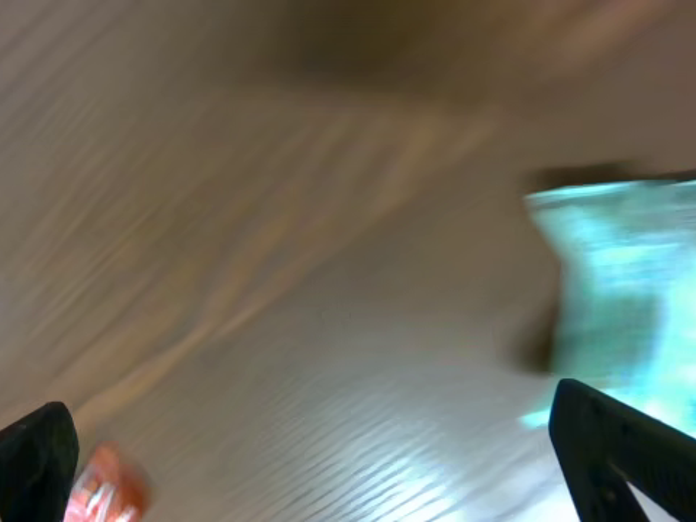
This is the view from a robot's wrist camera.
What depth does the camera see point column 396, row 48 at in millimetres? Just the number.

248

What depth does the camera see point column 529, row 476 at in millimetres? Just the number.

248

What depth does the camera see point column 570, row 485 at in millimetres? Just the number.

92

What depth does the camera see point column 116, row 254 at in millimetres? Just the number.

281

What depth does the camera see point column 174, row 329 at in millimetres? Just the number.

277

